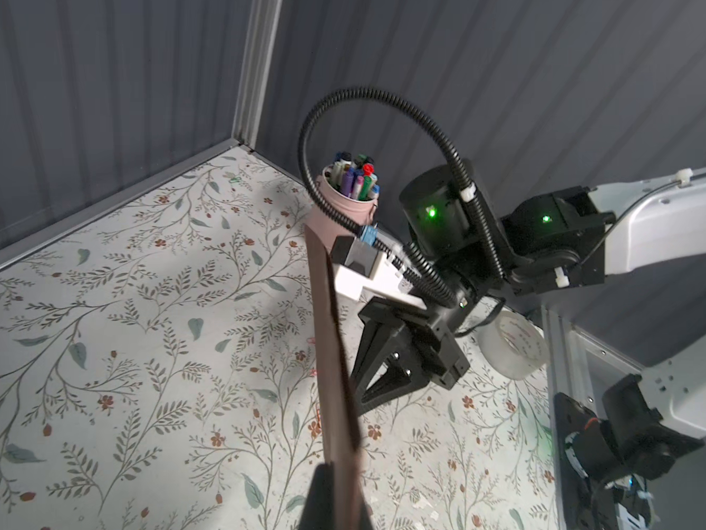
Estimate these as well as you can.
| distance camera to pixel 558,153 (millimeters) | 620 |
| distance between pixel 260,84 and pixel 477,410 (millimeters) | 682 |
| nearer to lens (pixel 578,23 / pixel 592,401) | pixel 578,23 |
